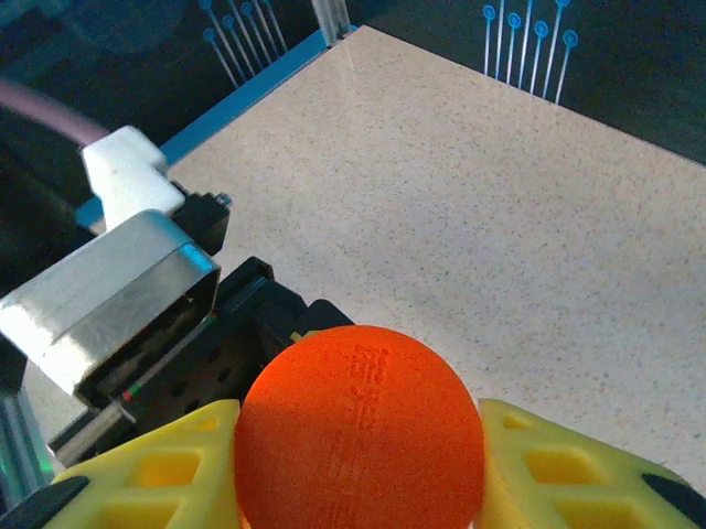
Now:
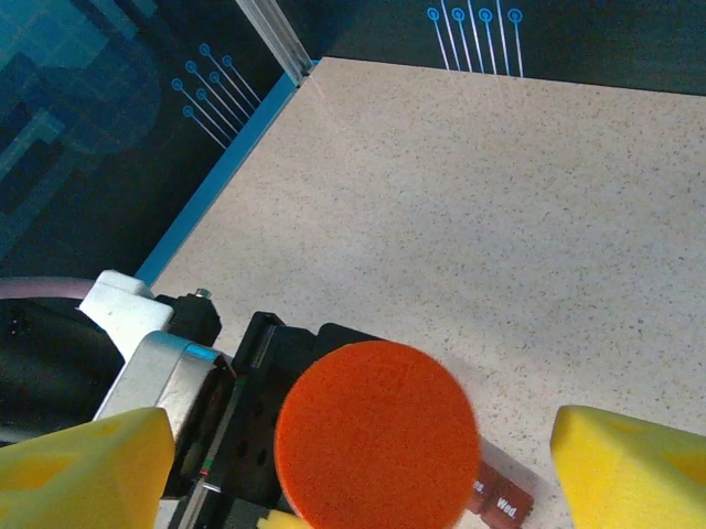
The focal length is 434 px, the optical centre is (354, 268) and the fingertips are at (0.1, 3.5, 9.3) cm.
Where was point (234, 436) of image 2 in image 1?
[174, 372]
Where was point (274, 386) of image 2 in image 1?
[240, 338]
